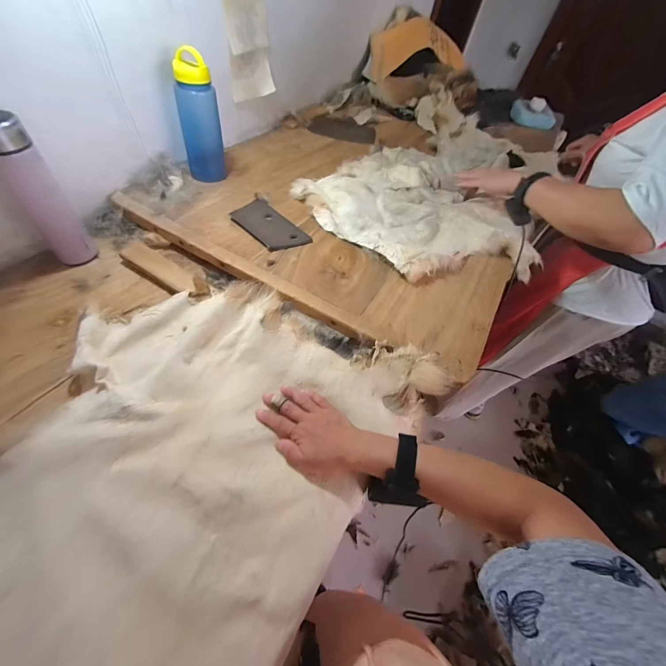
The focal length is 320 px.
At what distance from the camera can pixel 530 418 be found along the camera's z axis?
55.82 inches

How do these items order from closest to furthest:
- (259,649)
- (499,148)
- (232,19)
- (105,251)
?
1. (259,649)
2. (105,251)
3. (232,19)
4. (499,148)

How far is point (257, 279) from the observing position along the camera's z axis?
0.544m

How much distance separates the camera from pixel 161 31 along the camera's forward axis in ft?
1.847

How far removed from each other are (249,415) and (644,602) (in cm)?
39.0

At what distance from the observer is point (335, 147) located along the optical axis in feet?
2.845

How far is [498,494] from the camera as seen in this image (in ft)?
1.022

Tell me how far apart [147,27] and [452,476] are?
835mm

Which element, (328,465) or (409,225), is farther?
(409,225)

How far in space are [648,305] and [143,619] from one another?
981 mm

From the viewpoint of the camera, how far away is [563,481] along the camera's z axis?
1.206 metres

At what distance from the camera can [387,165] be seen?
0.826 m

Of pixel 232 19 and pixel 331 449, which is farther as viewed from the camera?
pixel 232 19

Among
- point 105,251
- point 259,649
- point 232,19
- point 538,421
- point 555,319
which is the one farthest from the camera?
point 538,421

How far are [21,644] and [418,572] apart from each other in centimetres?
108.3

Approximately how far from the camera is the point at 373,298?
547 millimetres

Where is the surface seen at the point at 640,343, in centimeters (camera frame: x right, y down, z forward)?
(159.2, 5.6, 163.4)

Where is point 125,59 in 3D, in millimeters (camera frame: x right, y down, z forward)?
(-350, -462, 532)

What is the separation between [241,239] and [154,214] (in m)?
0.178

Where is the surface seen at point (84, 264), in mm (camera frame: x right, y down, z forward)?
(-451, -125, 572)

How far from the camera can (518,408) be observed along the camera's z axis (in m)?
1.448

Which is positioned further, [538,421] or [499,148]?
[538,421]

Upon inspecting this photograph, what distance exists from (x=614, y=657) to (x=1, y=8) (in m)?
0.843
